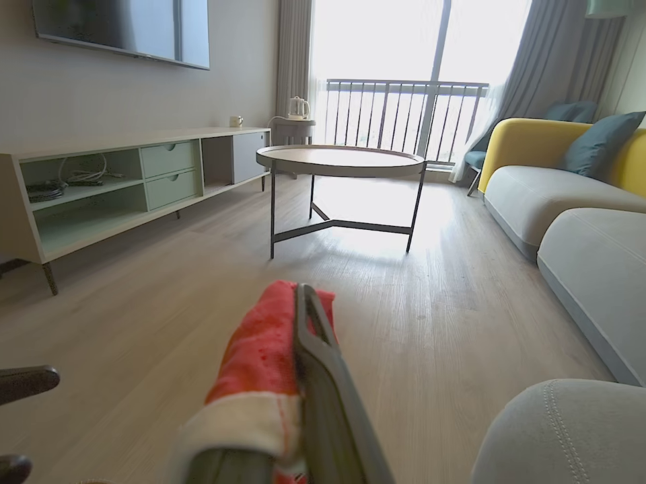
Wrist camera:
Report the depth value at the surface at <365, 318>. 1144 mm
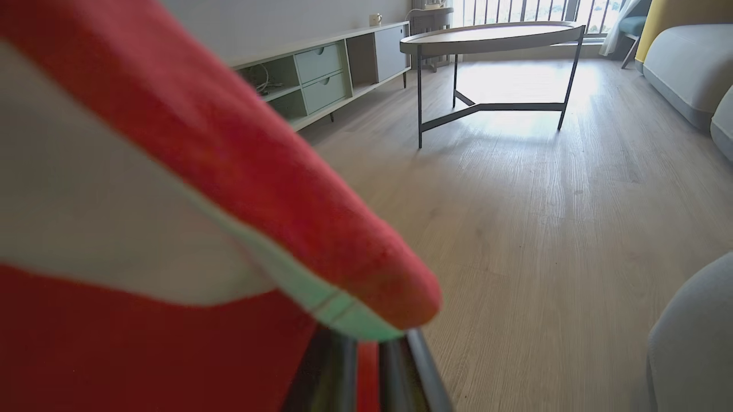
Report the depth value at the surface at <654, 206>. 823 mm
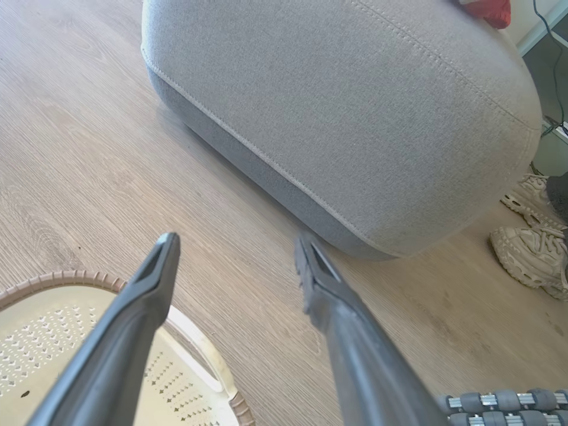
Report the depth value at the surface at <89, 191>. 409 mm
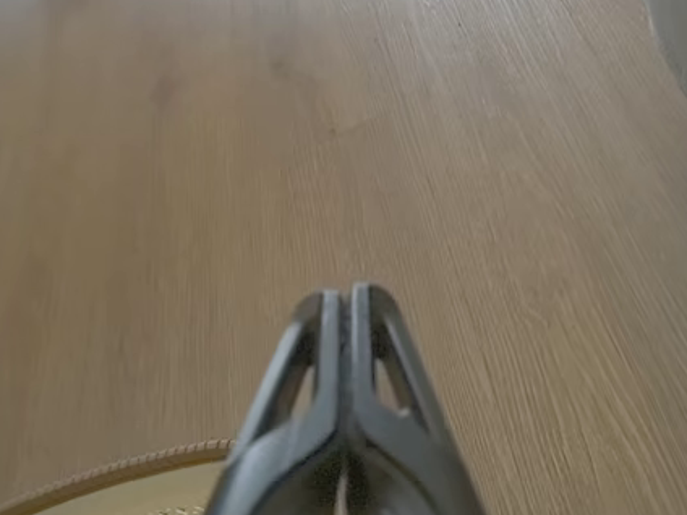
Report the depth value at the surface at <517, 196>. 660 mm
